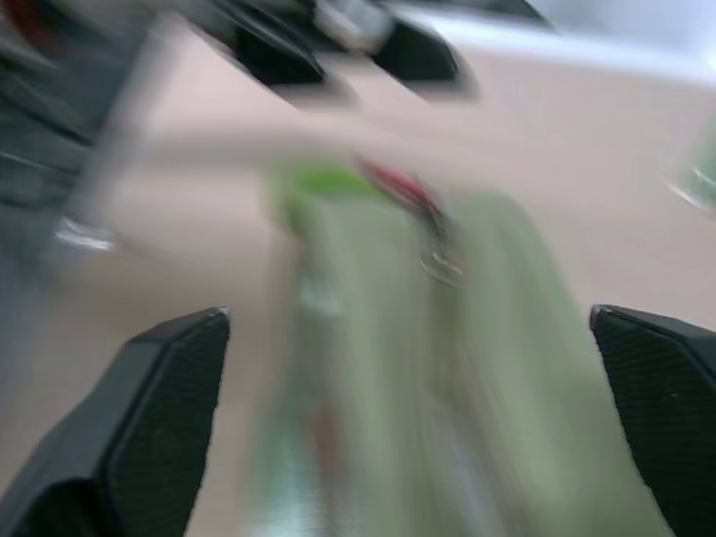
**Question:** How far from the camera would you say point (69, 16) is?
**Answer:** Roughly 265 millimetres.

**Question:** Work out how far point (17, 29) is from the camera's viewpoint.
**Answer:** Roughly 270 millimetres.

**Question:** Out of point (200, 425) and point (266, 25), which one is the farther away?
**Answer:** Point (266, 25).

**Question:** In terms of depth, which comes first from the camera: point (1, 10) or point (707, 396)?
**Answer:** Point (707, 396).

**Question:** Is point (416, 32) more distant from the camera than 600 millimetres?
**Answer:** No.

